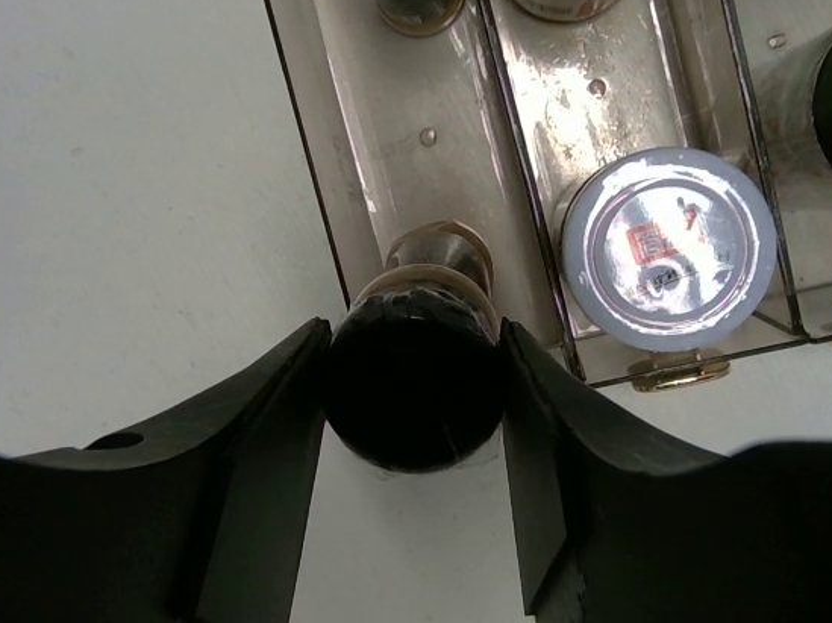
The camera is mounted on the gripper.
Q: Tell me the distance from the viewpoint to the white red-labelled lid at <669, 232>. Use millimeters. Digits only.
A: 174
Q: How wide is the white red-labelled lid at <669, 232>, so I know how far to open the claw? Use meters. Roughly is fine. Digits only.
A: 0.06
